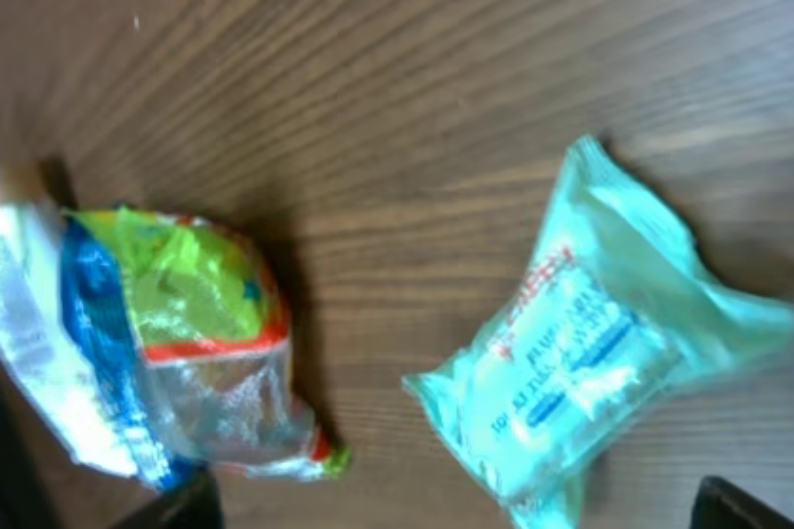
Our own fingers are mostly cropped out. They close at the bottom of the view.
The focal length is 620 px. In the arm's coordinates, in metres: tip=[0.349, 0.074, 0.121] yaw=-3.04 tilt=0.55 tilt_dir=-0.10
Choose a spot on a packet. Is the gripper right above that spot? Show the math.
Packet: pixel (620, 327)
Spot straight below the gripper: (629, 316)
Error right in the picture ≈ -0.001 m
Error up in the picture ≈ -0.004 m
Picture right, in the arm's axes = (cos(yaw), sin(yaw)) = (cos(-3.04), sin(-3.04)) = (-0.995, -0.101)
Picture up, in the arm's axes = (-sin(yaw), cos(yaw)) = (0.101, -0.995)
Move = error right × picture right + error up × picture up = -0.001 × (-0.995, -0.101) + (-0.004) × (0.101, -0.995) = (0.001, 0.004) m
New position = tip + move = (0.349, 0.074) + (0.001, 0.004) = (0.350, 0.078) m
Length of the move = √(0.001² + 0.004²) = 0.004 m
Lined up (within 0.02 m)? 0.004 < 0.02, so yes
